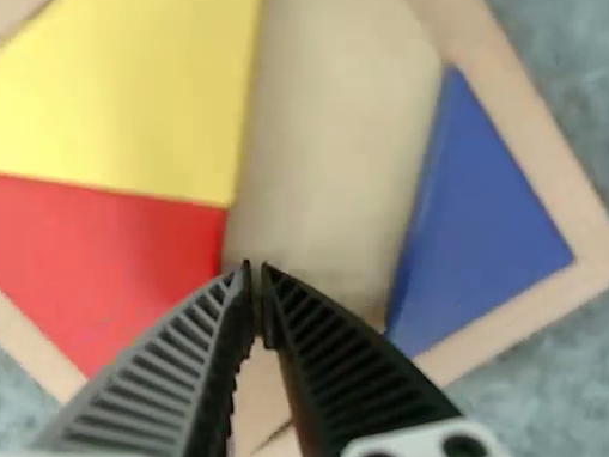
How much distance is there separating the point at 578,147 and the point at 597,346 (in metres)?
0.041

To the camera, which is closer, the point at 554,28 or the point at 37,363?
the point at 554,28

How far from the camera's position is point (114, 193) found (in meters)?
0.094

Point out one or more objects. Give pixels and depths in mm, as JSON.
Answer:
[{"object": "tray", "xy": [541, 164], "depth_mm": 89}]

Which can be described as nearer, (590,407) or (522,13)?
(522,13)

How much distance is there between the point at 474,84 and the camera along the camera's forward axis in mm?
84

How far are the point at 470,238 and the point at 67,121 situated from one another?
0.071 m

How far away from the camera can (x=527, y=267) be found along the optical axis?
0.320ft

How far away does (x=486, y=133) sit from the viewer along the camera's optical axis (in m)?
0.086

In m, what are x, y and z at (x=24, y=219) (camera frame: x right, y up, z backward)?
(-0.049, 0.002, -0.096)

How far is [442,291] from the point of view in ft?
0.328

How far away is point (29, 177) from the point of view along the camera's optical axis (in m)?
0.092

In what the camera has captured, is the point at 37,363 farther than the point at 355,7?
Yes

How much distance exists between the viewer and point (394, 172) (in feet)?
0.301

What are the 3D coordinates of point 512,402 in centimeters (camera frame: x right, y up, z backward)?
(4.2, -3.5, -11.2)

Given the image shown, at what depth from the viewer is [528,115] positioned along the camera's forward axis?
86mm

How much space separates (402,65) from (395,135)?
0.011 meters
